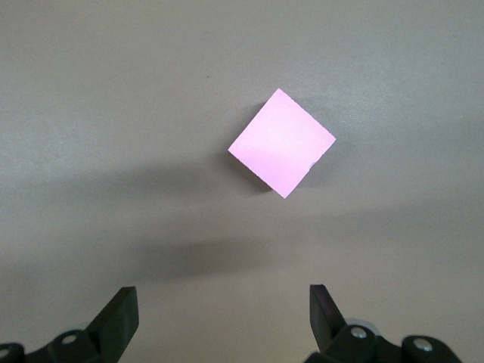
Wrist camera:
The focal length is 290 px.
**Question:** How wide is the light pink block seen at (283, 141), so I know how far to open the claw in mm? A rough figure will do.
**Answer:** 58mm

